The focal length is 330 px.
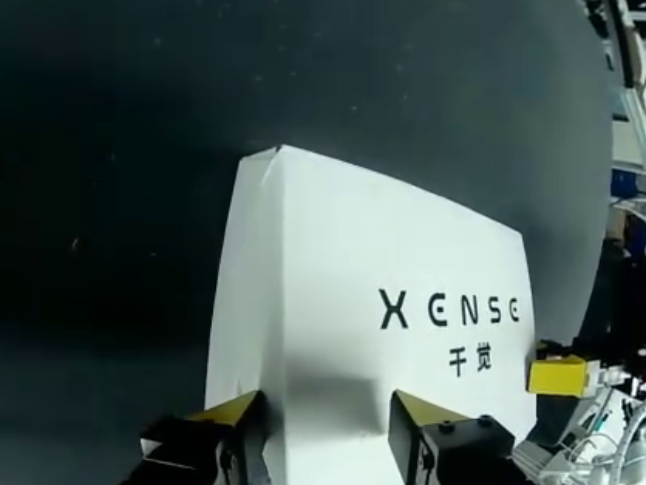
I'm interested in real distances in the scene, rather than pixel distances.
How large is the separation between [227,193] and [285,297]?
0.229 feet

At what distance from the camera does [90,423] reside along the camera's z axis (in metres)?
0.126

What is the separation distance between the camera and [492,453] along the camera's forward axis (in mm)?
61

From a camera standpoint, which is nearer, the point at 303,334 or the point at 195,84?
the point at 303,334

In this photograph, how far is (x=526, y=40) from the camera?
24.7 cm

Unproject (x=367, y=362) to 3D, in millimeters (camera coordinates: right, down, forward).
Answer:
(16, 44, 113)

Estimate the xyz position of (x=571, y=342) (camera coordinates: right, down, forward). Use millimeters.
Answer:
(472, 173, 464)

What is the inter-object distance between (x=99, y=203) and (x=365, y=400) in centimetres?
14.0

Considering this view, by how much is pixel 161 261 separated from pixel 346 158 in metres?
0.110

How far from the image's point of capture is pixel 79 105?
0.350 feet

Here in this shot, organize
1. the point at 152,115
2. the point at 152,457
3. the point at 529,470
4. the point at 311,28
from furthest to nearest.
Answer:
the point at 529,470
the point at 311,28
the point at 152,115
the point at 152,457

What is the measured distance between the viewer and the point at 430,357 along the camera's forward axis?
5.16 inches

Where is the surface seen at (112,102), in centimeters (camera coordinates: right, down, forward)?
(-9.4, -6.6, 11.4)

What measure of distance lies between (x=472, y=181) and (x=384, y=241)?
14.2cm

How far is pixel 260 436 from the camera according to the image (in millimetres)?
98

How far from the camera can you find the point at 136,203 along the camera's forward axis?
129mm

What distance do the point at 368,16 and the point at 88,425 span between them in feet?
0.951

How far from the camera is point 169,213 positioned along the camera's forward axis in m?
0.137

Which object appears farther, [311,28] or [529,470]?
[529,470]

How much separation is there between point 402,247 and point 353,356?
5.0cm

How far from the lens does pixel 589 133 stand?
1.182 feet

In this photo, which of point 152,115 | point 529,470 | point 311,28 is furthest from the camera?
point 529,470

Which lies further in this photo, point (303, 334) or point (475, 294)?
point (475, 294)
